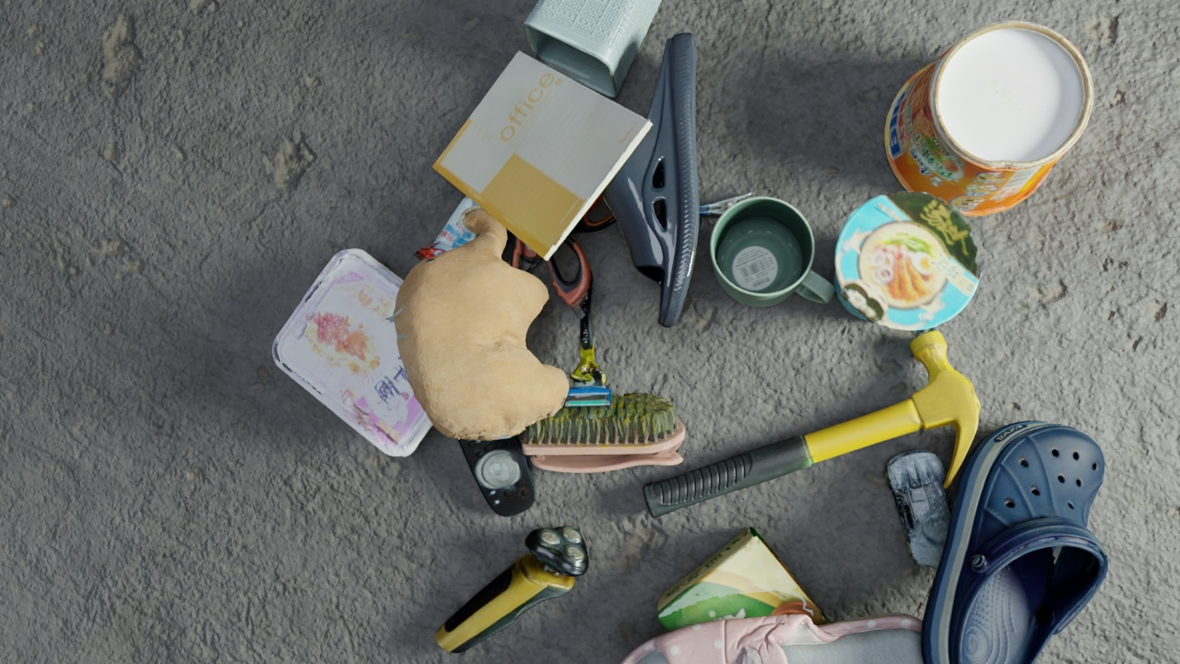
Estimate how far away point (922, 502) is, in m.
0.725
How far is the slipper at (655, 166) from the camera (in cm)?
75.5
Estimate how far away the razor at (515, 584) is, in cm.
78.3
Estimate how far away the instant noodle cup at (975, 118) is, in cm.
71.1
